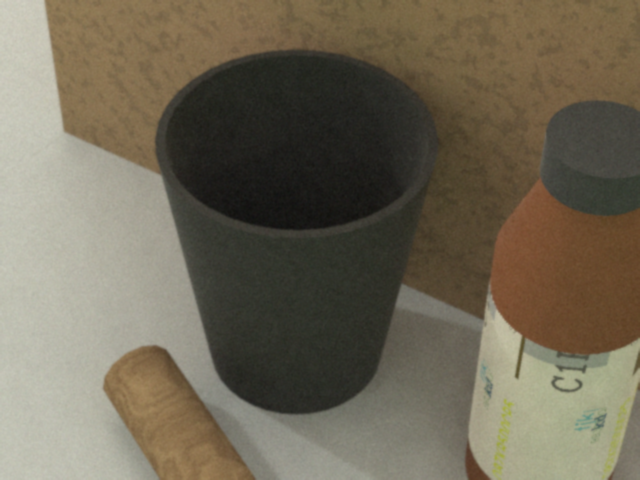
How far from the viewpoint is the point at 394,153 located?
46.4 cm

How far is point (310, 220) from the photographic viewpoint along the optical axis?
502 mm

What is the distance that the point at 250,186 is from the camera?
0.489 meters

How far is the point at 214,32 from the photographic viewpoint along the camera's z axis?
0.495 metres

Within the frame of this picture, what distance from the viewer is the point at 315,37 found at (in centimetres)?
47.1

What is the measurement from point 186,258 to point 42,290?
93 millimetres

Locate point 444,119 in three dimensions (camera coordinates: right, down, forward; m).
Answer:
(0.040, -0.038, 0.462)

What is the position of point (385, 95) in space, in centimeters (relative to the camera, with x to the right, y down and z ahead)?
(2.1, -4.6, 45.8)

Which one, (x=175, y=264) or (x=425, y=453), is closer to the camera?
(x=425, y=453)

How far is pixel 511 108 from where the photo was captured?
1.456 feet

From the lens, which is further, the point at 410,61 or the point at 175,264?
the point at 175,264

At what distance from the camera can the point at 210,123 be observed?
0.463 metres

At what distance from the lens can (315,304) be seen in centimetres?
43.2

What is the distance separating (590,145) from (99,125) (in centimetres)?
25.3

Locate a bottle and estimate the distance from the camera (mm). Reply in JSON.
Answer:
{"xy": [564, 309], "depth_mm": 382}

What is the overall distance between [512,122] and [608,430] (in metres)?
0.098
